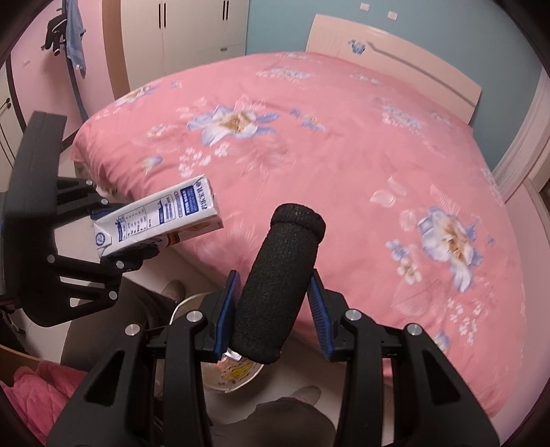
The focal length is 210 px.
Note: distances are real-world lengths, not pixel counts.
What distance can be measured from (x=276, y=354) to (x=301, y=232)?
64 millimetres

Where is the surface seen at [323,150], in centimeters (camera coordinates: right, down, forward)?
(11.7, -17.3, 45.7)

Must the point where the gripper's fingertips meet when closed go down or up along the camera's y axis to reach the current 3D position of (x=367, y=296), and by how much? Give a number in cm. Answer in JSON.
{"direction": "down", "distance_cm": 5.6}

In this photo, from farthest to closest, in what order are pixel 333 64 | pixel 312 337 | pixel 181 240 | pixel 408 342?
pixel 333 64, pixel 312 337, pixel 181 240, pixel 408 342

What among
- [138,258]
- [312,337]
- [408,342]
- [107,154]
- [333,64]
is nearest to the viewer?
[408,342]

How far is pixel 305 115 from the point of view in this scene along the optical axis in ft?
1.752

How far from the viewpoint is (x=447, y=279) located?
27.9 cm

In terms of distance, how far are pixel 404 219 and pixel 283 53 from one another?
69.61 inches

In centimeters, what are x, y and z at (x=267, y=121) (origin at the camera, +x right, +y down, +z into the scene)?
(-1.2, -27.2, 50.5)

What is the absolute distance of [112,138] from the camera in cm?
41.4

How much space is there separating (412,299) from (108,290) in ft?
1.151

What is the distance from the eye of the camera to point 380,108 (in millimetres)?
745

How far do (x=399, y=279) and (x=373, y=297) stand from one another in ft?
0.183

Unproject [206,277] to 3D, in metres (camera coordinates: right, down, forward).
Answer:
(-0.260, 0.207, 0.790)

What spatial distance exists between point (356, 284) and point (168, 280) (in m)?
0.755

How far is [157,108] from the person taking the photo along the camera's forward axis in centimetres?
54.4

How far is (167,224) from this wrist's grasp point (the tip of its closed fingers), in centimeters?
9.3

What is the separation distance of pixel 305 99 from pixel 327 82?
401 mm

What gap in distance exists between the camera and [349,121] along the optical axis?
582 millimetres

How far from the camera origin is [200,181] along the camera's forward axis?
0.522 feet

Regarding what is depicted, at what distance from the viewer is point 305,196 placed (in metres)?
0.345

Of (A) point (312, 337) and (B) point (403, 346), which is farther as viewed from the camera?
(A) point (312, 337)

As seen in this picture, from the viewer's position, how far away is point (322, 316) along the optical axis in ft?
0.267

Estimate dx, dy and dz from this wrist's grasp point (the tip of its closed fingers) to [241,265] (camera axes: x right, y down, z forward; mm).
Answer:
(-44, 18, 153)

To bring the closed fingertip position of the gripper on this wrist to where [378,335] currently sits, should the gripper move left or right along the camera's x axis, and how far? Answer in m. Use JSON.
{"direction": "right", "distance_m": 0.039}

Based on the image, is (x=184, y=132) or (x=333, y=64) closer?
(x=184, y=132)

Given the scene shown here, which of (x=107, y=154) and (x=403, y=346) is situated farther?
(x=107, y=154)
